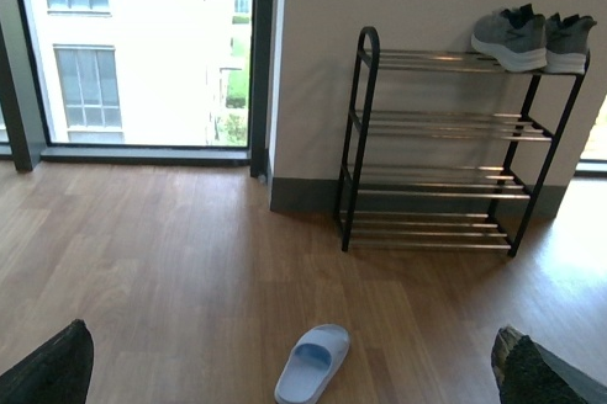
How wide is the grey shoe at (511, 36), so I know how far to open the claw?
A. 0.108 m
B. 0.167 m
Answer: B
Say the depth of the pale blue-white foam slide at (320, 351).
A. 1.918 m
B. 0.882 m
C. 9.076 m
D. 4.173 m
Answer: B
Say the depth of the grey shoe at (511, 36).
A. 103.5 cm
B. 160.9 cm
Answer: A
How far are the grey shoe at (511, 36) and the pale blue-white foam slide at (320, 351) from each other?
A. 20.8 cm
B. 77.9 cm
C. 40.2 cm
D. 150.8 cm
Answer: B
